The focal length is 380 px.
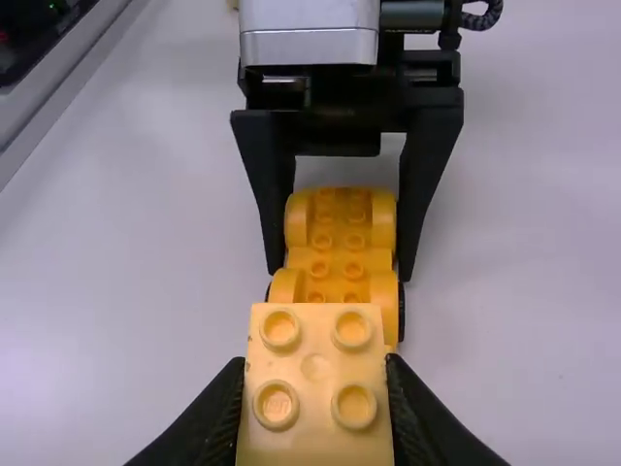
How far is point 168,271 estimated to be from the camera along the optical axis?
0.721 ft

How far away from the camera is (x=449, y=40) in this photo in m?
0.156

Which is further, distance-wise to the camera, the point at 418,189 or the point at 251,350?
the point at 418,189

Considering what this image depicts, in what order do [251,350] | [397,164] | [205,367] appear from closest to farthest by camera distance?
[251,350]
[205,367]
[397,164]

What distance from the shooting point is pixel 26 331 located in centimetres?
20.9

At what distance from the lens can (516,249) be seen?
197mm

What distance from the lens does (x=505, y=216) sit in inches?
8.29

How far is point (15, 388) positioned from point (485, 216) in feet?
0.862

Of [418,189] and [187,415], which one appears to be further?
[418,189]

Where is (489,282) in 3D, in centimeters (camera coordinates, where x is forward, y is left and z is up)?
(18.8, -8.8, -2.2)

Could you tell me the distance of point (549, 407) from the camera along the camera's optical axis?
0.499 ft

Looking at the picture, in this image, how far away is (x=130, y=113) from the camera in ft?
1.075

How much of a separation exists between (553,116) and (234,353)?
251mm

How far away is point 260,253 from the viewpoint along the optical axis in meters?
0.218

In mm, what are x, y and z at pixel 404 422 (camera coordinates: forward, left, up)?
(70, -17, -34)

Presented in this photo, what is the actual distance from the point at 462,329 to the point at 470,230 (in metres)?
0.059

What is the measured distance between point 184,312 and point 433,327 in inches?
5.00

